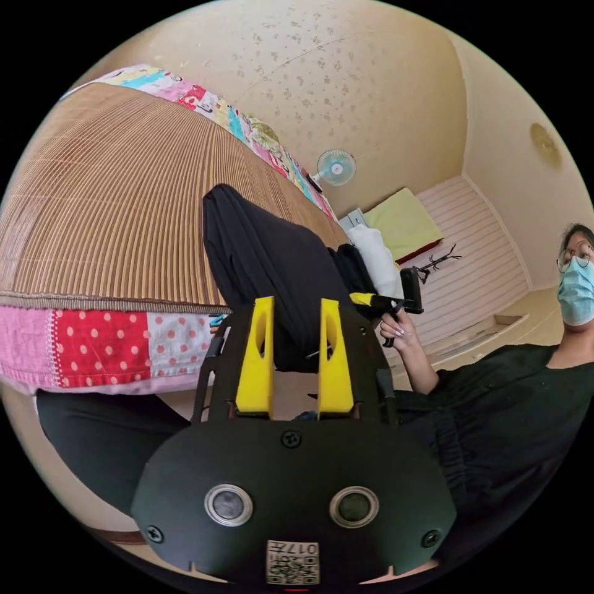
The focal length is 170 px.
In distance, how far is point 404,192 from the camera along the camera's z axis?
2.055 metres

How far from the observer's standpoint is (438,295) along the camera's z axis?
2.177m

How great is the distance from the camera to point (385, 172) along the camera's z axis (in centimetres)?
177.8

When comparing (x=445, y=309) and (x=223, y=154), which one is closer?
(x=223, y=154)

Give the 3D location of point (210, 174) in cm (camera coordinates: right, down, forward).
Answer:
(-23.2, -33.0, 34.2)

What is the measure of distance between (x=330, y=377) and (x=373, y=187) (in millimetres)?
2754

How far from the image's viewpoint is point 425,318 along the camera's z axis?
229.3cm

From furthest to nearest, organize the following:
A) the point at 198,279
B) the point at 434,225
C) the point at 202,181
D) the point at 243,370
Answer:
1. the point at 434,225
2. the point at 202,181
3. the point at 198,279
4. the point at 243,370

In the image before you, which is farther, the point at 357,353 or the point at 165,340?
the point at 165,340

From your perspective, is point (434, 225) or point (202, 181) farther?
point (434, 225)

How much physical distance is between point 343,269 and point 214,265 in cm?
53.7

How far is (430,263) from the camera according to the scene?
2.150 metres

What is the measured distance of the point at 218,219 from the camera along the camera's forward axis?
24.9 cm

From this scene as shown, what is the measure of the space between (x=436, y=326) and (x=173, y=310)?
3.067 m

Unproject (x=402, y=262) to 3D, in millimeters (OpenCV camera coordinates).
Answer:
(1555, -624, 2351)

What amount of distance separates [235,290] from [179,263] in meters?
0.095

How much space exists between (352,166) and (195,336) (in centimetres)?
186.5

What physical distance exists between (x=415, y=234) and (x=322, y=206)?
1.650 metres

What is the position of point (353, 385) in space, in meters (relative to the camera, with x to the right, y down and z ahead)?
(0.023, 0.035, 0.069)

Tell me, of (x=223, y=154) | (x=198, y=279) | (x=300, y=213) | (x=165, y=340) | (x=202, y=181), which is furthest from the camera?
(x=300, y=213)

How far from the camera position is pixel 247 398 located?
0.063 m

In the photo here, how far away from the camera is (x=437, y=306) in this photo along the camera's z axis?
7.185 ft

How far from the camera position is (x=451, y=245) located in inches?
78.91
